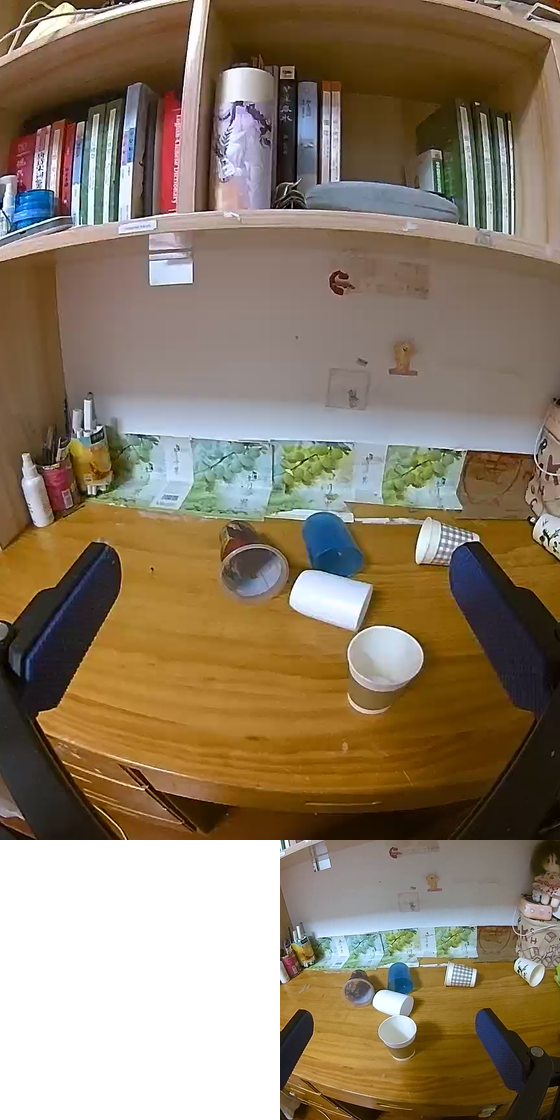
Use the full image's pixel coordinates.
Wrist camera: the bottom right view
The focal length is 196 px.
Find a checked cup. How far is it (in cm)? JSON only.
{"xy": [460, 974], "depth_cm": 50.6}
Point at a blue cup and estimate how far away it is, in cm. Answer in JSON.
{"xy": [399, 978], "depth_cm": 53.3}
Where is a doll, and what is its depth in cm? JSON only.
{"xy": [552, 884], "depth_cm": 41.2}
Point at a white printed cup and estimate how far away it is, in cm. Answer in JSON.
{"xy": [529, 971], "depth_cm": 45.0}
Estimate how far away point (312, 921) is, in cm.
77.9
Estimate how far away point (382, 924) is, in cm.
72.2
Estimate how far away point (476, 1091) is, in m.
0.267
